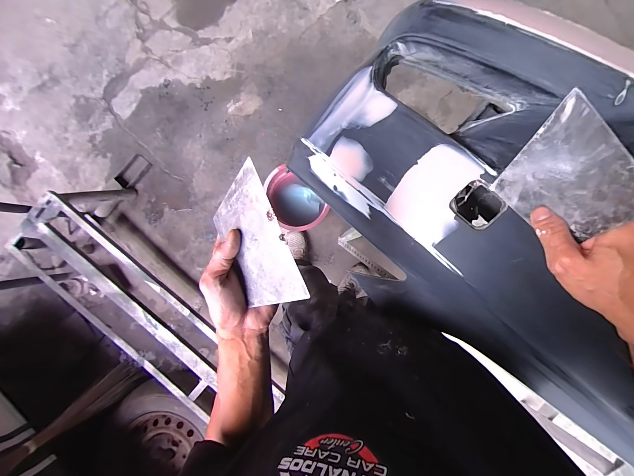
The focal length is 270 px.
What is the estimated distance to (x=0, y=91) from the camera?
1.135 m

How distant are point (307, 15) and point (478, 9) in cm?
125.8

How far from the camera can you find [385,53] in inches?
18.16

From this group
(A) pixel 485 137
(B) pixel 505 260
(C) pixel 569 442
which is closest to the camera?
(B) pixel 505 260

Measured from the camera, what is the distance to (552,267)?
0.814 ft

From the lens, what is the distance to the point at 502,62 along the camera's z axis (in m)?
0.342

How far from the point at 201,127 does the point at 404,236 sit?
1284 millimetres

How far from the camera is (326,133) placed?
452 millimetres

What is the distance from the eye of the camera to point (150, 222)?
1.409 m

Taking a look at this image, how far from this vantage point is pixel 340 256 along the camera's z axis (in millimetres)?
1304

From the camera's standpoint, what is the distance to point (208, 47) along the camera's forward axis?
4.238ft

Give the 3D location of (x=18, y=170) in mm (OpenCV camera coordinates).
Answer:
(-1457, -330, 1309)

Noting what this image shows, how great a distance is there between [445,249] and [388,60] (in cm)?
34.8

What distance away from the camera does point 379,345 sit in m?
0.354

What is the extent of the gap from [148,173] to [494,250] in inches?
57.92

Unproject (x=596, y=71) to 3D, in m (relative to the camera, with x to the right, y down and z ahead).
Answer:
(0.308, -0.183, 0.295)

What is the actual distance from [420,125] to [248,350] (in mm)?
369

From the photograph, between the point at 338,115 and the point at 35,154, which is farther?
the point at 35,154

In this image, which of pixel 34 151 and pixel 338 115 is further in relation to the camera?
pixel 34 151

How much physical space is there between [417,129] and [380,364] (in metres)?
0.314

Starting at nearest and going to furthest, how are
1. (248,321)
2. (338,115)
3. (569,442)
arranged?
(248,321), (338,115), (569,442)

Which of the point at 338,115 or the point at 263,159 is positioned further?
the point at 263,159

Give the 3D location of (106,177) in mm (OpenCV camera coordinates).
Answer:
(-1069, -306, 1360)
